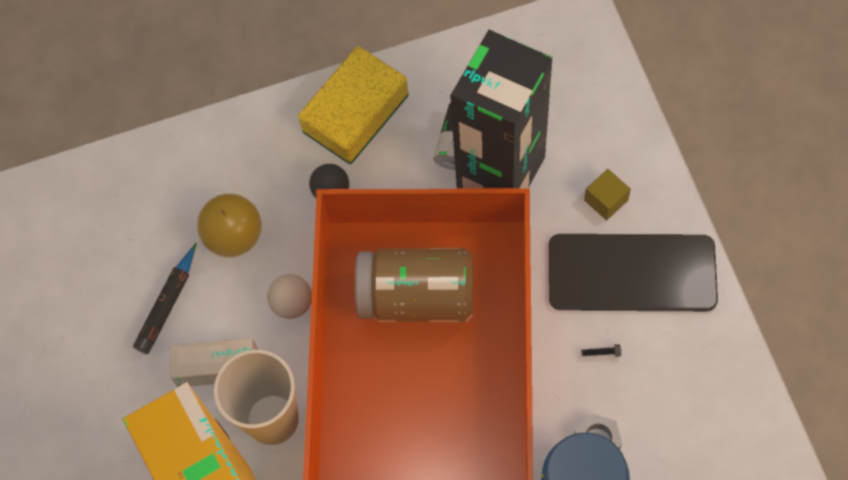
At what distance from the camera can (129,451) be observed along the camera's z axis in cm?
133.0

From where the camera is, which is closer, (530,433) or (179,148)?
(530,433)

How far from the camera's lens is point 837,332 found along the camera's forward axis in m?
1.97

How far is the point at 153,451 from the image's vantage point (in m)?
1.04

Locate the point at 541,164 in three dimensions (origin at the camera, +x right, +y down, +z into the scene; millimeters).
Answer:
(117, -75, 1416)

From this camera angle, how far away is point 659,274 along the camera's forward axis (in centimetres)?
136.0

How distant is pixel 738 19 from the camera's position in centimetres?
216.2

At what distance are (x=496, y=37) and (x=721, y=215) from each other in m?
0.90

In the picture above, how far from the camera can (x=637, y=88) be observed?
1.44 m

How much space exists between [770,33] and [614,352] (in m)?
0.98

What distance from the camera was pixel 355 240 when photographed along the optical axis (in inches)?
54.87

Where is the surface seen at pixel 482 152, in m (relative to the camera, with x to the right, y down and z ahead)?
(0.053, -0.080, 1.292)

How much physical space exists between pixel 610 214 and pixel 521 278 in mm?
108

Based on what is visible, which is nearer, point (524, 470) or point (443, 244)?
point (524, 470)

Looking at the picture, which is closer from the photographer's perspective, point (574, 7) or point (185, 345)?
point (185, 345)

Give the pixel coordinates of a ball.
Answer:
(328, 178)

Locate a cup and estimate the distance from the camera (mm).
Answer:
[258, 396], 1330 mm

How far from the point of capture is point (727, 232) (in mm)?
2036

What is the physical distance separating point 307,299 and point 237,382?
11.3 centimetres
